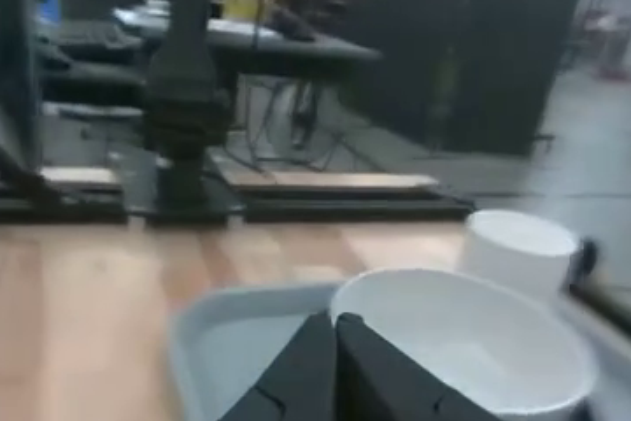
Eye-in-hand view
Input: Which answer, left or right, is the mistaken side of the gripper where the white cup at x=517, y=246 sits in the camera view?
Output: Left
Input: To measure how far the white cup is from the gripper, holding the tape's zero end at the gripper, which way would the tape run as seen from the camera, right or left?
Output: Right
